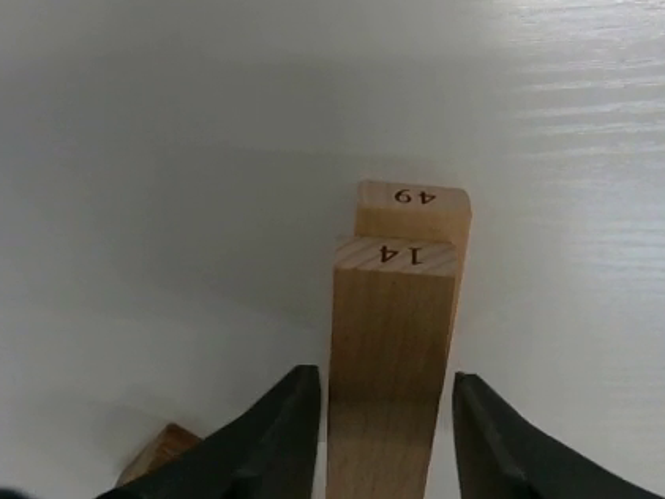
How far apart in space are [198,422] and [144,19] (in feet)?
0.35

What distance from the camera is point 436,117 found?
0.13 meters

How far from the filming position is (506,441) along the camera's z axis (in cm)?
9.0

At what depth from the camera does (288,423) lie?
0.10 metres

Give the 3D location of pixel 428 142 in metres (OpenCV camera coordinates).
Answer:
(0.021, -0.023, 0.135)

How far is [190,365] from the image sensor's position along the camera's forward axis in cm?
17.1

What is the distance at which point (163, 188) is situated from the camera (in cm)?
14.7

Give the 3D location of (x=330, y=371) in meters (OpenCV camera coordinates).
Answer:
(0.000, 0.026, 0.129)

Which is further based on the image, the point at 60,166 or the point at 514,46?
the point at 60,166

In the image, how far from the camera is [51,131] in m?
0.14

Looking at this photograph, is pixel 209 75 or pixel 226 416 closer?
pixel 209 75

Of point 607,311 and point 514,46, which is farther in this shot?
point 607,311

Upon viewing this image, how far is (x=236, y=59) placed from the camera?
0.433 feet

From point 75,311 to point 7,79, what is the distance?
58mm

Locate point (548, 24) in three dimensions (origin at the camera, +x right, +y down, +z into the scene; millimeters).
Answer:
(43, -44, 121)

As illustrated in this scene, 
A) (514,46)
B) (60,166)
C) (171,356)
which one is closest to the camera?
(514,46)

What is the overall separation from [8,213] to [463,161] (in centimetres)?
10.7

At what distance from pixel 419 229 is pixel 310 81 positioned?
0.04m

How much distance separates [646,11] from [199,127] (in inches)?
3.71

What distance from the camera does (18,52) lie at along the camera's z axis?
5.38 inches

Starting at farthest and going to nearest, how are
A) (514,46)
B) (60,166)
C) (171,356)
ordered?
1. (171,356)
2. (60,166)
3. (514,46)

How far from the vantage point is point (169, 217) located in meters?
0.15

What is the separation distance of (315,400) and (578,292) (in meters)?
0.07
